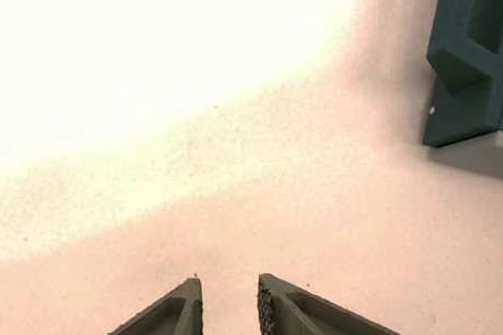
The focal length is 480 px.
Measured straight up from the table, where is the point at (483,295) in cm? 0.0 cm.
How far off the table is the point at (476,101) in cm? 7.5 cm.
